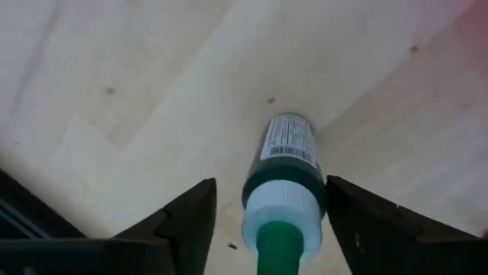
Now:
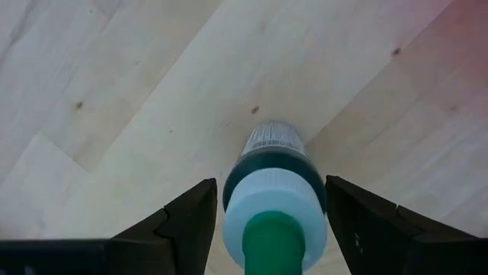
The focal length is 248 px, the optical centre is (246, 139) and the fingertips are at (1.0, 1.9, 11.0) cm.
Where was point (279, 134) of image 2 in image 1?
[295, 136]
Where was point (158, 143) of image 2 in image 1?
[182, 130]
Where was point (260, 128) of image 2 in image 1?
[278, 123]
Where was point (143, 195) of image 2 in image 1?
[170, 175]
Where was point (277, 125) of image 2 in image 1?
[293, 121]
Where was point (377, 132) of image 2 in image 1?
[385, 126]
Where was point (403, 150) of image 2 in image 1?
[409, 143]
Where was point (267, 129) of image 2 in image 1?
[284, 127]
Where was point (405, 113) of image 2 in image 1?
[415, 109]
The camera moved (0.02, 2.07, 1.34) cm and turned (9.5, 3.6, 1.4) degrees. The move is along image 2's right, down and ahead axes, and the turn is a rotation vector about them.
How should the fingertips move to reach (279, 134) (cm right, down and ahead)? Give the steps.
Same point in image 1: (295, 136)
Lens distortion: small
Without the rotation = (295, 136) rotated by (-9.5, -3.6, -1.4) degrees = (280, 176)
Disparity in y = 176 − 134 = 42 px
Pixels from centre = 176 − 139 = 37 px
Depth = (focal length × move down − pixels from centre × move ahead) / disparity = (248 × 2.07 − 37 × 1.34) / 42 = (513.36 − 49.58) / 42 = 463.78 / 42 = 11.0 cm
Right of the camera = (x − centre x) × depth / focal length = (279 − 246) × 11.0 / 248 = 1.5 cm
Down from the camera = (y − centre y) × depth / focal length = (134 − 139) × 11.0 / 248 = -0.2 cm
From the fingertips = (right, down, depth) − fingertips = (1.5, -0.2, 11.0) − (1.0, 1.9, 11.0) = (0.5, -2.1, 0.0) cm
Would closing now pinch that exact spot? no
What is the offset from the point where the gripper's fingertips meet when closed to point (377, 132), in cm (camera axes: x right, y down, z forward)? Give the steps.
Same point in image 1: (385, 126)
Lens distortion: small
Without the rotation = (385, 126) rotated by (-9.5, -3.6, -1.4) degrees = (366, 164)
Disparity in y = 164 − 132 = 32 px
Pixels from centre = 164 − 139 = 25 px
Depth = (focal length × move down − pixels from centre × move ahead) / disparity = (248 × 2.07 − 25 × 1.34) / 32 = (513.36 − 33.5) / 32 = 479.86 / 32 = 15.0 cm
Right of the camera = (x − centre x) × depth / focal length = (377 − 246) × 15.0 / 248 = 7.9 cm
Down from the camera = (y − centre y) × depth / focal length = (132 − 139) × 15.0 / 248 = -0.4 cm
From the fingertips = (right, down, depth) − fingertips = (7.9, -0.4, 15.0) − (1.0, 1.9, 11.0) = (6.9, -2.3, 4.0) cm
Would closing now pinch that exact spot? no
